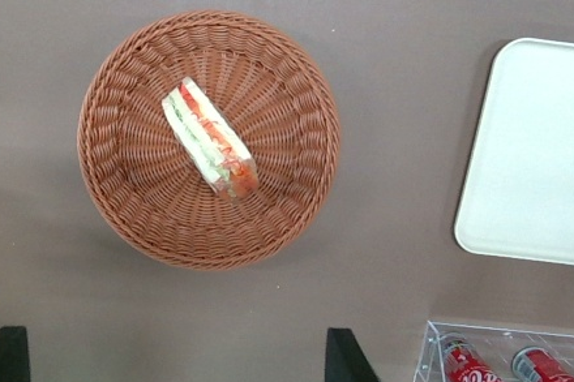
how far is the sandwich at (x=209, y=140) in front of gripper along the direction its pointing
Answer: 36.2cm in the pointing direction.
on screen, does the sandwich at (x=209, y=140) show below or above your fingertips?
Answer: The sandwich at (x=209, y=140) appears above the fingertips in the frame.
